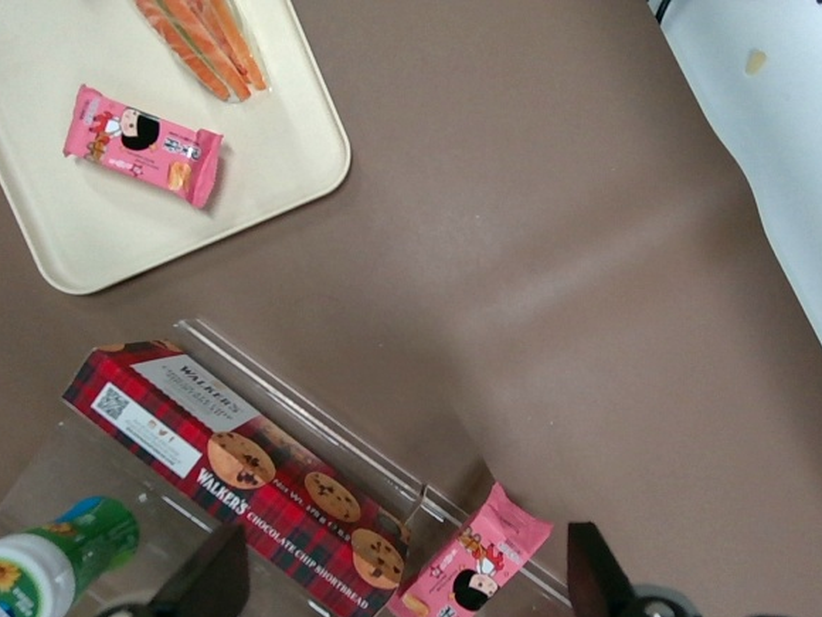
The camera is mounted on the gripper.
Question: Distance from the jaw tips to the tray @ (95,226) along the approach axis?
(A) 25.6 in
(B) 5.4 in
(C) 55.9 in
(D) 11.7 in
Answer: D

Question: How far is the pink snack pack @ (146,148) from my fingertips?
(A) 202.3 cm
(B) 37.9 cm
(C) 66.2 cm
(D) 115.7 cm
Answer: B

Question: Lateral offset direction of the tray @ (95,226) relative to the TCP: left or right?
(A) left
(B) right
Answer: A

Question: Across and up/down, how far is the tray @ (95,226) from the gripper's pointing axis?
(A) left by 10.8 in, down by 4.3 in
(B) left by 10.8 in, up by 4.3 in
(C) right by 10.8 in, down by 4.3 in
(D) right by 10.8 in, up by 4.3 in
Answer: B

